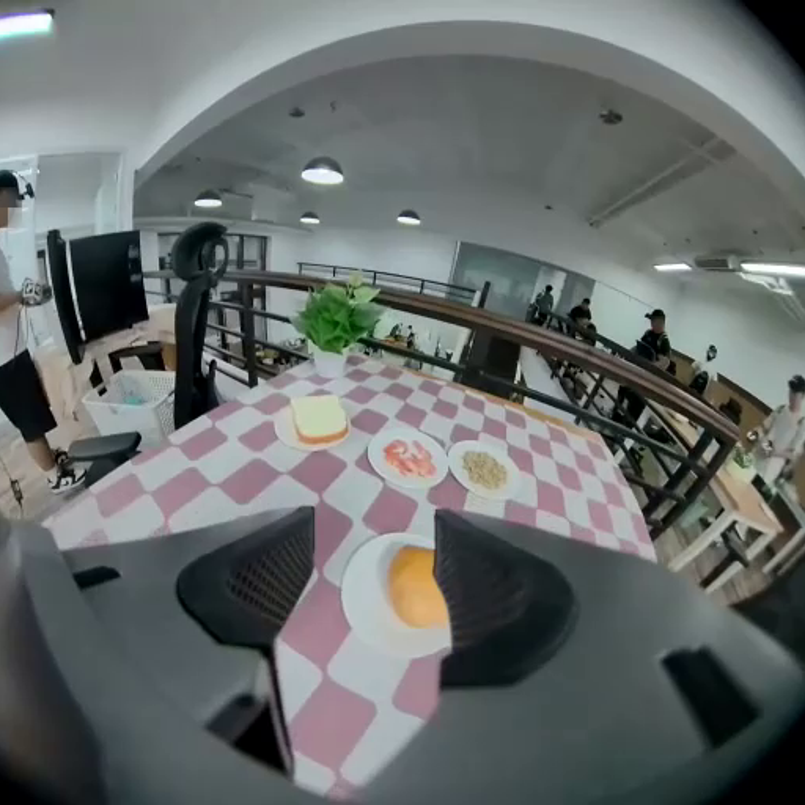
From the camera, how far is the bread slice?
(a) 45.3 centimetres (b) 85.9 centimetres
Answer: (a)
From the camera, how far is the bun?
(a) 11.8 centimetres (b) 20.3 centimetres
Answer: (b)
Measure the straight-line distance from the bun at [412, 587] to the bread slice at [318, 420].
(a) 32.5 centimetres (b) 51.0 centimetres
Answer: (a)
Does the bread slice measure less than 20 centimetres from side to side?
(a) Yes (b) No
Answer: (a)
